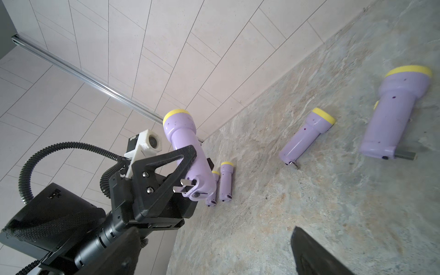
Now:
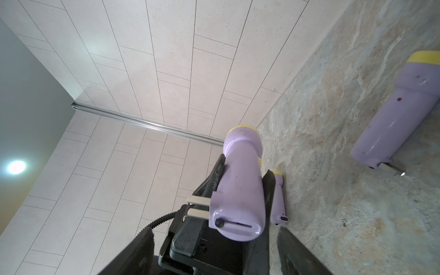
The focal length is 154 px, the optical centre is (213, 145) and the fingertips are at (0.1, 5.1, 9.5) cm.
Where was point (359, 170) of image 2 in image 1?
[280, 166]
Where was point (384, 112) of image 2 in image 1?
[297, 134]
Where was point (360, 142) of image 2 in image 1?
[284, 149]
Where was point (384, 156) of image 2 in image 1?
[293, 158]
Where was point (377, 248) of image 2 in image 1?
[279, 209]
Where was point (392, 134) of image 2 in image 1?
[298, 147]
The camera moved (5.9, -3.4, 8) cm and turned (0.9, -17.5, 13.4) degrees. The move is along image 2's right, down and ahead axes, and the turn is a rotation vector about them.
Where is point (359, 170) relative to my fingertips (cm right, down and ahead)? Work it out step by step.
Match in image 1: (280, 166)
Lens distortion: small
Corrected for the turn = (280, 166) rotated by (-0.9, 17.5, -13.4) degrees = (351, 147)
Parallax in y = 147 − 170 = -23 px
Pixels from centre = 147 − 145 = 2 px
Depth = (focal length × move down − pixels from centre × move ahead) ÷ parallax = (154 × (-3.4) − 2 × 8) ÷ (-23) = (-523.6 − 16) ÷ (-23) = -539.6 ÷ (-23) = 23.5 cm
Right of the camera ≈ 22.4 cm
Down from the camera ≈ 3.5 cm
From the fingertips = (right, down, depth) − fingertips = (22.4, 3.5, 23.5) − (0.1, 5.1, 9.5) = (22.3, -1.6, 14.0) cm
Would closing now pinch that exact spot? no
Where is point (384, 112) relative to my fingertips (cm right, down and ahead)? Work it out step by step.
Match in image 1: (297, 134)
Lens distortion: small
Corrected for the turn = (297, 134) rotated by (-0.9, 17.5, -13.4) degrees = (366, 103)
Parallax in x = 366 − 384 = -18 px
Pixels from centre = 366 − 213 = 153 px
Depth = (focal length × move right − pixels from centre × move ahead) ÷ parallax = (154 × 5.9 − 153 × 8) ÷ (-18) = (908.6 − 1224) ÷ (-18) = -315.4 ÷ (-18) = 17.5 cm
Right of the camera ≈ 19.4 cm
Down from the camera ≈ -3.5 cm
From the fingertips = (right, down, depth) − fingertips = (19.4, -3.5, 17.5) − (0.1, 5.1, 9.5) = (19.3, -8.6, 8.0) cm
Would closing now pinch that exact spot? no
